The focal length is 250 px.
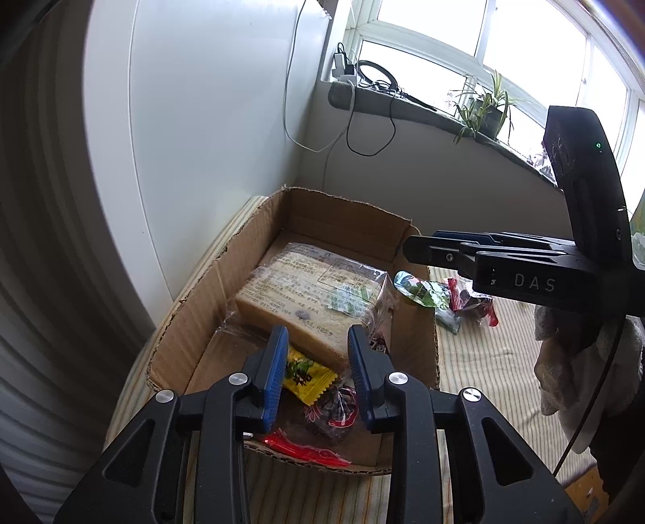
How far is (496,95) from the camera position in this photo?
1.643ft

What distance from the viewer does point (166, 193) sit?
0.172 meters

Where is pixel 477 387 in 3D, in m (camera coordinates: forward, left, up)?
(0.195, -0.165, -0.123)

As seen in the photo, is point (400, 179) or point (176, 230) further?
point (400, 179)

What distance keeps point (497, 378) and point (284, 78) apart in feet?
1.762

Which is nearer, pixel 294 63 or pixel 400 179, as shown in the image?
pixel 294 63

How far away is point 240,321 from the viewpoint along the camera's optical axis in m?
0.203

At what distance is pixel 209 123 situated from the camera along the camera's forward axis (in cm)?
19.6

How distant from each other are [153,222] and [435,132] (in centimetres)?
70.5

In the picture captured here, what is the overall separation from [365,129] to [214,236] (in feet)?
1.767

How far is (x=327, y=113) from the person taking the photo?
596mm

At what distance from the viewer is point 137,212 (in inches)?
5.36

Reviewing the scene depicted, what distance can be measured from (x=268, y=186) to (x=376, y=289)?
36.0cm

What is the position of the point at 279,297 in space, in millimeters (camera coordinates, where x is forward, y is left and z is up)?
(184, 29, -22)

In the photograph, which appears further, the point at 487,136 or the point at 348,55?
the point at 348,55

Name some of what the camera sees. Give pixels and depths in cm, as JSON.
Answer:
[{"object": "cardboard box", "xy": [343, 218], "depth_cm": 29.4}, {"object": "wrapped bread block", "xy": [311, 298], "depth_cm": 18.2}, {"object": "green egg-shaped pouch", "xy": [419, 288], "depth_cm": 18.9}, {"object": "yellow candy", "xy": [304, 375], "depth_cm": 15.0}]

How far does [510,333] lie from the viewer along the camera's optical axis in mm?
261

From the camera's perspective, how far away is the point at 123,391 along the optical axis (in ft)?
0.455
